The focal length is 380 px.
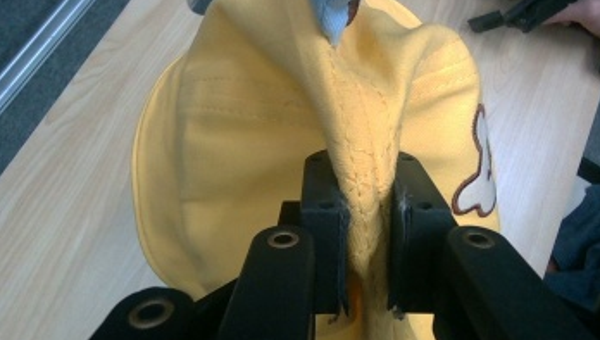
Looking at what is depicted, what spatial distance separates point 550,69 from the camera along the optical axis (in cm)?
46.2

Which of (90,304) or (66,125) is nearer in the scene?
(90,304)

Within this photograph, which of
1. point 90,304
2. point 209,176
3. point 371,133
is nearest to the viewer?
point 371,133

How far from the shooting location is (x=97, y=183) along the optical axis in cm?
43.5

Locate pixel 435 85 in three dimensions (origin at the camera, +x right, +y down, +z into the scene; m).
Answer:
(0.049, -0.030, 0.131)

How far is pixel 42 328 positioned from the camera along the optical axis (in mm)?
399

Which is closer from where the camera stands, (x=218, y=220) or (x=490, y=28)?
(x=218, y=220)

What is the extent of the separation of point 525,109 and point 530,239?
16.0 centimetres

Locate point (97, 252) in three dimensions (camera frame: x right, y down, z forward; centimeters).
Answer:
(-21.7, 8.9, 41.6)

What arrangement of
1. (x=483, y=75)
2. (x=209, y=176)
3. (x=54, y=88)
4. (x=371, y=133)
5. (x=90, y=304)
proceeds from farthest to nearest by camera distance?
(x=54, y=88) → (x=483, y=75) → (x=90, y=304) → (x=209, y=176) → (x=371, y=133)

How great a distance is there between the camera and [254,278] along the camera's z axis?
0.207 feet

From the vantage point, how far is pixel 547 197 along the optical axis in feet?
1.388

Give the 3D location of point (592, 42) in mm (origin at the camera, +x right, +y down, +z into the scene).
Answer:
(390, -170, 471)

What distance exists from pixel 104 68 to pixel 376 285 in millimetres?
486

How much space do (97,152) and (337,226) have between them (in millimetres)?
437

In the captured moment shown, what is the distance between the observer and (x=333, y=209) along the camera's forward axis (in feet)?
0.263

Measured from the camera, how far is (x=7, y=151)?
1.107 meters

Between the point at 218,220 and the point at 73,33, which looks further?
the point at 73,33

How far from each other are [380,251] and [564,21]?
522 mm

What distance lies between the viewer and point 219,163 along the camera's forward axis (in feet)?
0.505

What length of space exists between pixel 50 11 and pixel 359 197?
1.453 meters

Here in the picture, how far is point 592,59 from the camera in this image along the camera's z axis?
465 millimetres

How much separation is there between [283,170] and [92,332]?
36.9cm
